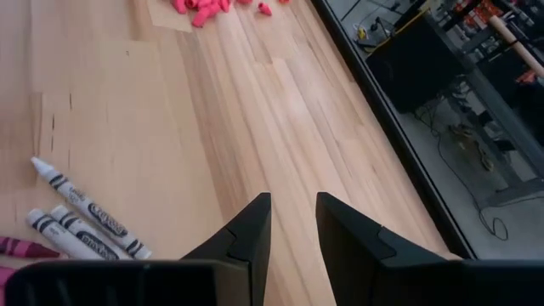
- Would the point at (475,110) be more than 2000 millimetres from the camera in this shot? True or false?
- true
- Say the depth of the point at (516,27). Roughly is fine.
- About 201 centimetres.
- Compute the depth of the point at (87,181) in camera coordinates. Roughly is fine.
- I'd say 18 centimetres.
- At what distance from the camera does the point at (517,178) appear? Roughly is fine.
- That's 219 centimetres.
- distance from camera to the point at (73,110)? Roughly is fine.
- Depth: 19 centimetres.
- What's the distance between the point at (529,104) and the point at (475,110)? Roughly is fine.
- Straight line: 46 centimetres.
